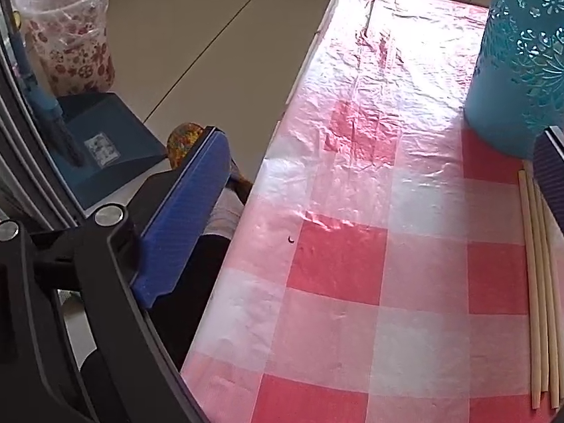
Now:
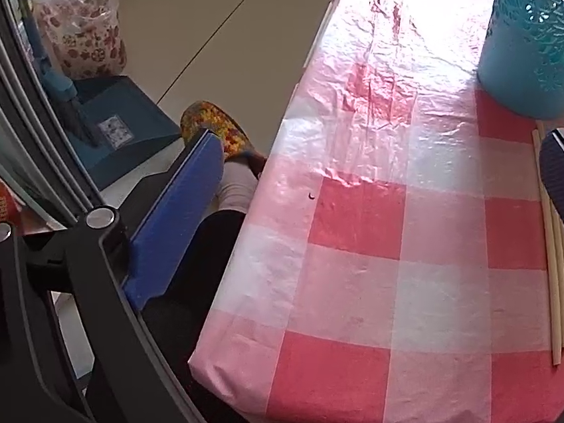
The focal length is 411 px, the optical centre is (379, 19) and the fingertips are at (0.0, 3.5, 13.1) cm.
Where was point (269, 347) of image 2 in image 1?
[247, 389]
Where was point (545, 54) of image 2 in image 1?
[534, 96]
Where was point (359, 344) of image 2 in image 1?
[337, 388]
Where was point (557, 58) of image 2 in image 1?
[545, 100]
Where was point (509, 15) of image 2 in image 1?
[497, 56]
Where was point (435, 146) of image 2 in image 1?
[418, 189]
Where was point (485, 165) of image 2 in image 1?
[469, 208]
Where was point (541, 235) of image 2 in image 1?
[524, 279]
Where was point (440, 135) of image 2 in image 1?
[423, 176]
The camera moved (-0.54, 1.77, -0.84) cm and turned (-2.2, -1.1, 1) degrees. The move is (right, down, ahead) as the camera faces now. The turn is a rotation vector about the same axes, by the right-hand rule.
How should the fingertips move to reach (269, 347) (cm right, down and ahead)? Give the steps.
Same point in image 1: (247, 389)
Lens distortion: too large to triangulate
Depth ≈ 15.0 cm
Right of the camera ≈ -5.5 cm
Down from the camera ≈ 16.3 cm
From the fingertips = (right, down, depth) - fingertips = (-5.5, 16.3, 15.0) - (0.0, 3.5, 13.1) = (-5.5, 12.8, 1.9) cm
Between the fingers? no
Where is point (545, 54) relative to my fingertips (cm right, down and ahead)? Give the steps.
Same point in image 1: (534, 96)
Lens distortion: too large to triangulate
Depth ≈ 29.5 cm
Right of the camera ≈ 12.7 cm
Down from the camera ≈ 2.7 cm
From the fingertips = (right, down, depth) - fingertips = (12.7, 2.7, 29.5) - (0.0, 3.5, 13.1) = (12.7, -0.8, 16.4) cm
Between the fingers? no
